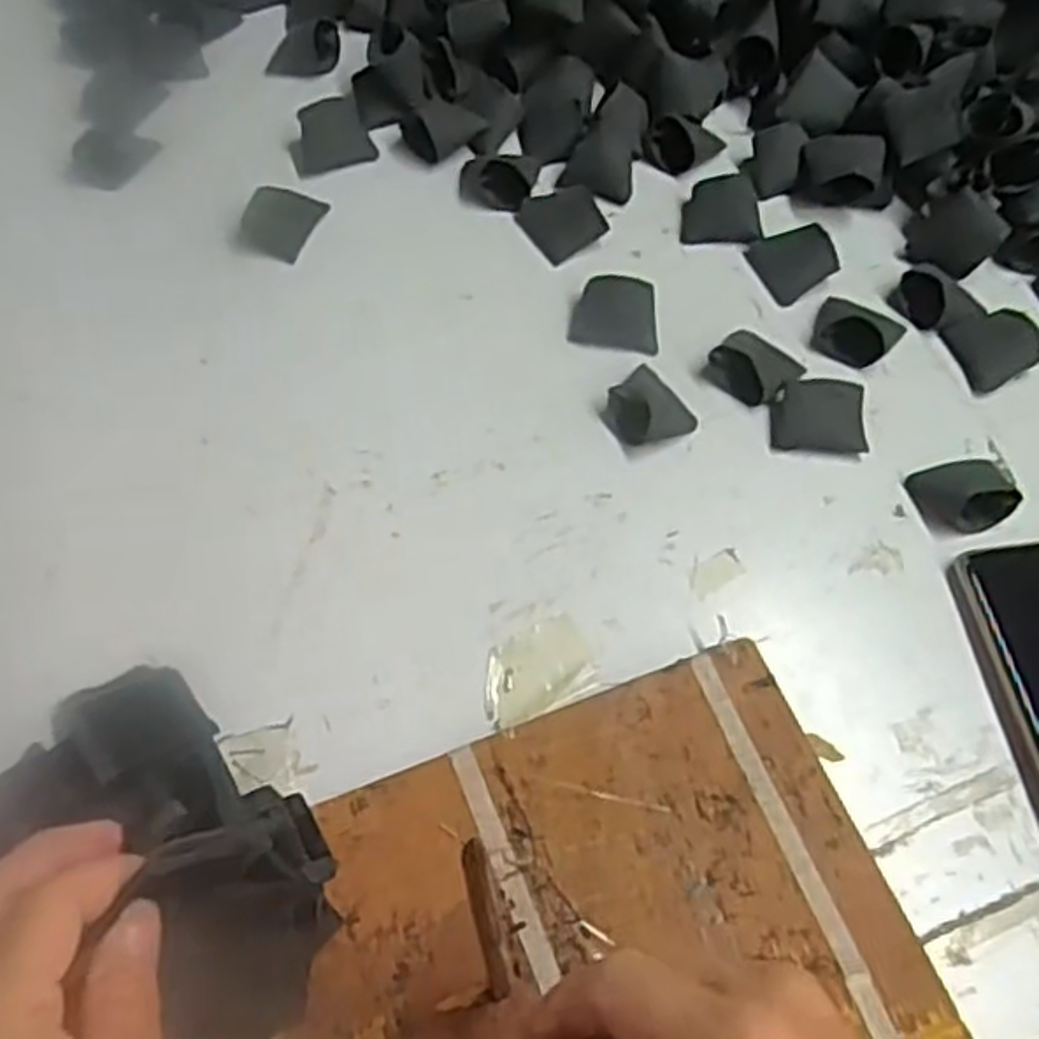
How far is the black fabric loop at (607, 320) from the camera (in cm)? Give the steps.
Opposite edges: (570, 315), (655, 315)
Actual size ≈ 4.5 cm
Size in the image = 655 - 570 = 85 px
Focal length ≈ 1020 px
Depth = focal length * actual size / size in the image = 1020 * 4.5 / 85 = 54.0 cm
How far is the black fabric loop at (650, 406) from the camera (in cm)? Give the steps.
Opposite edges: (637, 367), (690, 434)
Actual size ≈ 4.2 cm
Size in the image = sqrt((690 - 637)^2 + (434 - 367)^2) = 85 px
Depth = focal length * actual size / size in the image = 1020 * 4.2 / 85 = 50.4 cm
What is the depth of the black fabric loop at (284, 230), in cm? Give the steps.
Opposite edges: (244, 209), (311, 235)
Actual size ≈ 3.9 cm
Size in the image = sqrt((311 - 244)^2 + (235 - 209)^2) = 72 px
Depth = focal length * actual size / size in the image = 1020 * 3.9 / 72 = 55.2 cm
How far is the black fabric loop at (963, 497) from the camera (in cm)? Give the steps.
Opposite edges: (908, 495), (1022, 495)
Actual size ≈ 5.4 cm
Size in the image = 1022 - 908 = 114 px
Depth = focal length * actual size / size in the image = 1020 * 5.4 / 114 = 48.3 cm
